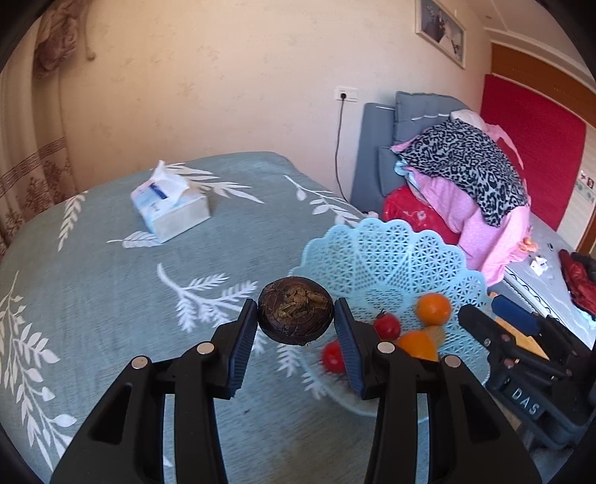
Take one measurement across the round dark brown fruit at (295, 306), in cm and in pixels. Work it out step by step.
True size ~ 3.8 cm
Edge pixels: (294, 345), (296, 276)
Size in the image = sqrt((296 - 294)**2 + (345 - 276)**2) = 69 px
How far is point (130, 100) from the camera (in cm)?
64.7
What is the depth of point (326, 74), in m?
1.030
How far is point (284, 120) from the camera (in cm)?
110.1
